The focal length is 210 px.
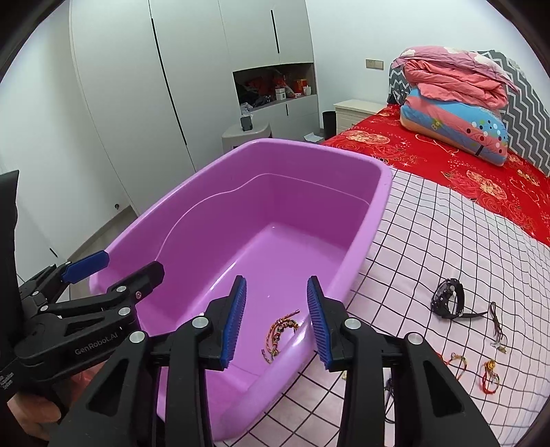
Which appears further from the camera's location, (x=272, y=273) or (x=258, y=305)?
(x=272, y=273)

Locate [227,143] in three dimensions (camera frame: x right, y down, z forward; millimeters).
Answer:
(-305, -564, 1212)

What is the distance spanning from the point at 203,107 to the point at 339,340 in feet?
5.08

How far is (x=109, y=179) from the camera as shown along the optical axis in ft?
4.50

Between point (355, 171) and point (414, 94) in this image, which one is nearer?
point (355, 171)

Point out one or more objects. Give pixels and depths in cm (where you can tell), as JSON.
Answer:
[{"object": "bed", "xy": [430, 241], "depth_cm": 36.3}, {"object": "thin cord", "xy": [497, 327]}, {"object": "black watch", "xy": [449, 297], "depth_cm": 24.3}]

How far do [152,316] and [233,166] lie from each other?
0.893 ft

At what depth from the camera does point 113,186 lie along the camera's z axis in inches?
56.17

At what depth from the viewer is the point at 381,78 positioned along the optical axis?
1.34 meters

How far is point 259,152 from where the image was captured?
35.5 cm

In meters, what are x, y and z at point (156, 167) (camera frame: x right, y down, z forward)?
(-0.791, -0.442, 1.183)

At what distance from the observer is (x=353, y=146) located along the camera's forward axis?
72.5 cm

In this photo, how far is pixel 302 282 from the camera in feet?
1.16

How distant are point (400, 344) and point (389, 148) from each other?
33.04 inches

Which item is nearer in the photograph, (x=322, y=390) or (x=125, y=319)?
(x=125, y=319)

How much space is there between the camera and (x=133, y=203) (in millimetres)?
1174

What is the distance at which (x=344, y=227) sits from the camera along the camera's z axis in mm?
349

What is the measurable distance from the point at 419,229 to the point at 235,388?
46.4cm
